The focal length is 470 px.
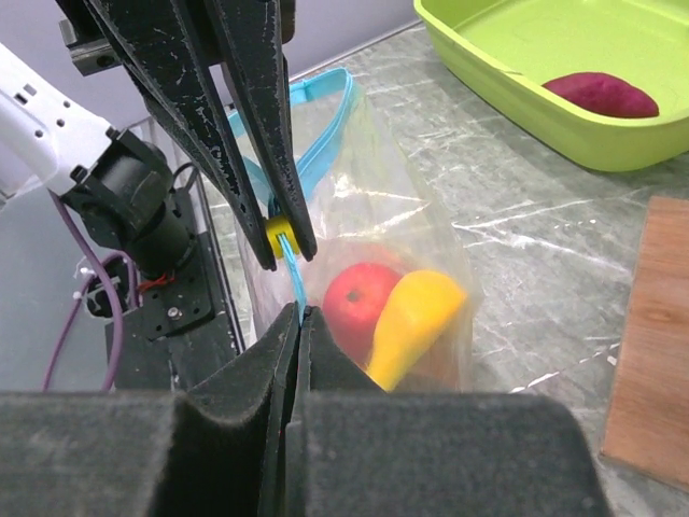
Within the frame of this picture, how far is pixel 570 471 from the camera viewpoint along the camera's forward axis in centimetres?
3.1

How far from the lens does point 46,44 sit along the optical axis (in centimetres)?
56.4

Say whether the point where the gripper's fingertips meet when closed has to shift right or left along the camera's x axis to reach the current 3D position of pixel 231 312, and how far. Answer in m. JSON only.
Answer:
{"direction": "left", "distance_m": 0.095}

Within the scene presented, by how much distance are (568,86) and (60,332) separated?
0.563 metres

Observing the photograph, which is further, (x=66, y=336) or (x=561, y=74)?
(x=561, y=74)

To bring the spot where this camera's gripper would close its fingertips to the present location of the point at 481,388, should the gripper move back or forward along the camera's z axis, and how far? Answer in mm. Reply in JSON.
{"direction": "forward", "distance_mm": 201}

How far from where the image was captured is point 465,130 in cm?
51.3

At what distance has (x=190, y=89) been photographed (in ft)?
0.380

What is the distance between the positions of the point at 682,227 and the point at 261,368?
400 mm

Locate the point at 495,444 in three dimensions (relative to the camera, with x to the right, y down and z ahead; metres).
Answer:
(0.010, 0.012, 0.031)

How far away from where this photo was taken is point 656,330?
333 mm

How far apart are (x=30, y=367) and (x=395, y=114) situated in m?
0.484

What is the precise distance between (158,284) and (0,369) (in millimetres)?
189

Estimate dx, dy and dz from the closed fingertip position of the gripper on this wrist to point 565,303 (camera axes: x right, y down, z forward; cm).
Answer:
(18.6, 1.7, 22.4)

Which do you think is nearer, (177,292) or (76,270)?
(177,292)

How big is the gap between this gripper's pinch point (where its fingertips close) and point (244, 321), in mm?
300

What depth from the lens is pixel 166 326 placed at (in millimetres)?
439

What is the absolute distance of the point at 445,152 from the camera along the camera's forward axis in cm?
50.1

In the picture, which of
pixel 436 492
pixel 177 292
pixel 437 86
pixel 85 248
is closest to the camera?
pixel 436 492

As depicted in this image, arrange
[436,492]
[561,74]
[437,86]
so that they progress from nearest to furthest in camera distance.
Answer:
[436,492], [561,74], [437,86]

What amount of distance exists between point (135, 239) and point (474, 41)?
18.56 inches

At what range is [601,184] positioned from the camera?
1.413 feet

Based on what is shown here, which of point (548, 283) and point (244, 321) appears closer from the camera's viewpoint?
point (548, 283)

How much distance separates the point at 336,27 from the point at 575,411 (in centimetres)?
59.5

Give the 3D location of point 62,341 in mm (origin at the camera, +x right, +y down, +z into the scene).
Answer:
(-292, 86, 467)

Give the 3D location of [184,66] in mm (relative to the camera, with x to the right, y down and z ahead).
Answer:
(-40, -48, 113)

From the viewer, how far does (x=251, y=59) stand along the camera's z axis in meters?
0.117
